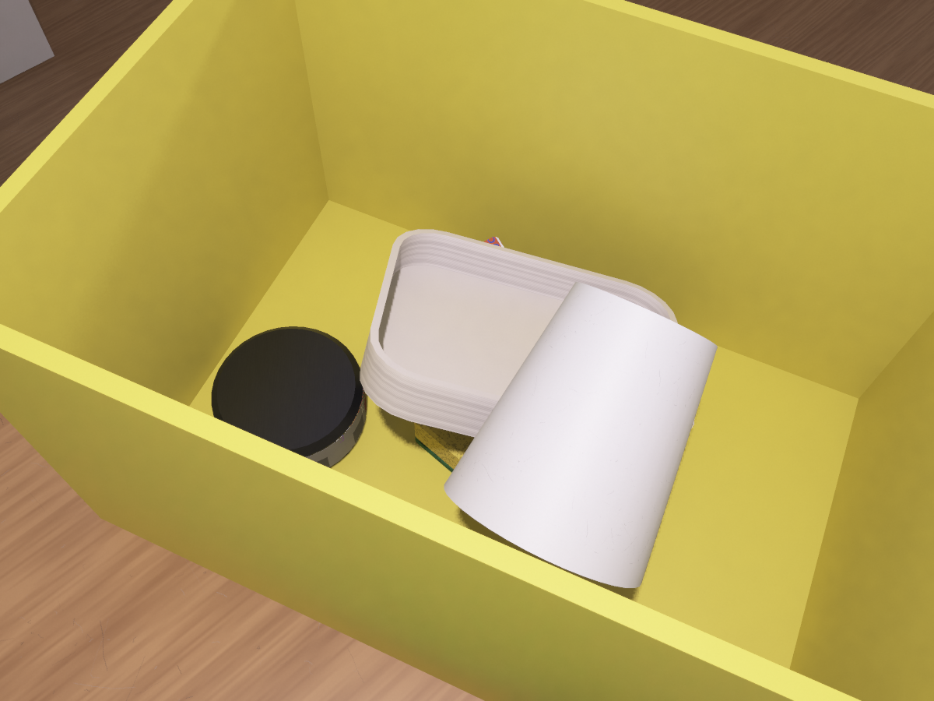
Need depth of pixel (45, 218) from the camera.
=> Roughly 36.2 centimetres.
Need depth of the cup at (588, 438) from the camera.
=> Roughly 33.9 centimetres.
Need depth of the can at (293, 392) from the camera.
=> Roughly 50.7 centimetres.
